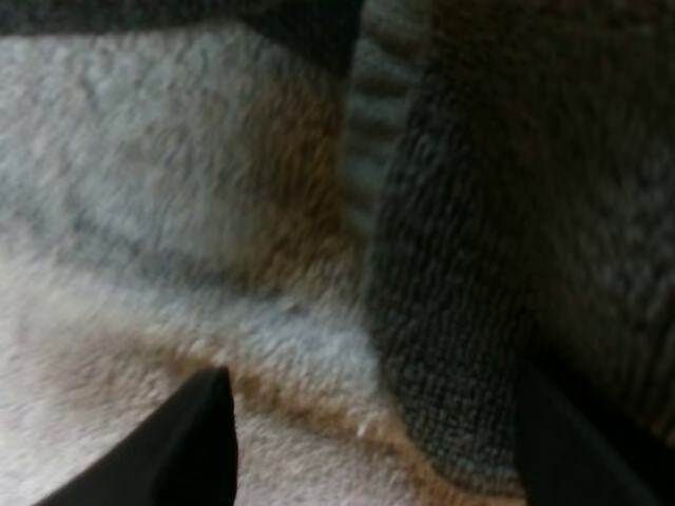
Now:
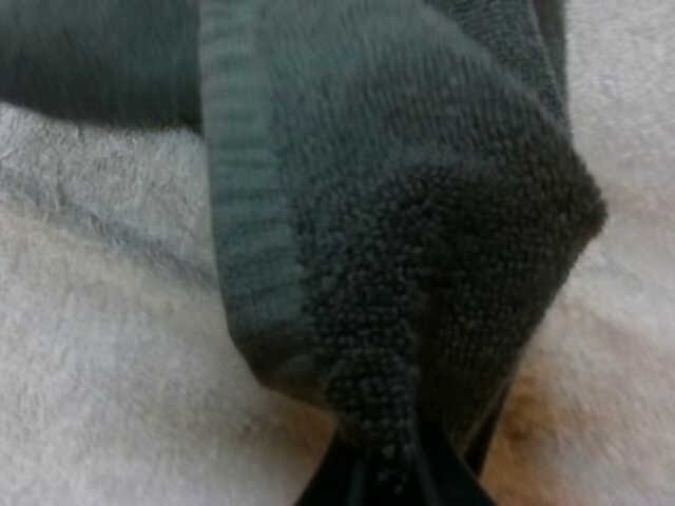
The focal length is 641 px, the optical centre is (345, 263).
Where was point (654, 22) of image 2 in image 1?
out of view
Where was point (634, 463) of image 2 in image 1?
out of view
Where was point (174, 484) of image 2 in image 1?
out of view
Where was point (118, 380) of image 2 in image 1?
out of view
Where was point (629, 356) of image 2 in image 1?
out of view
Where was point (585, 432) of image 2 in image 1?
out of view
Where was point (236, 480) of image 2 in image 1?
out of view
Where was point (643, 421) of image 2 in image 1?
out of view
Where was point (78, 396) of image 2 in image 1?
out of view
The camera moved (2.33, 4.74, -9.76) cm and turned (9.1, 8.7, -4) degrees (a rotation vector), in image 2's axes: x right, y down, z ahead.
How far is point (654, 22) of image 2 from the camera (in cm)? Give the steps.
In image 1: out of view, so can't triangulate
Estimated depth ~ 25.2 cm
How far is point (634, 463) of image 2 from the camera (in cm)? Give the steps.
In image 1: out of view, so can't triangulate
Estimated depth ~ 25.7 cm
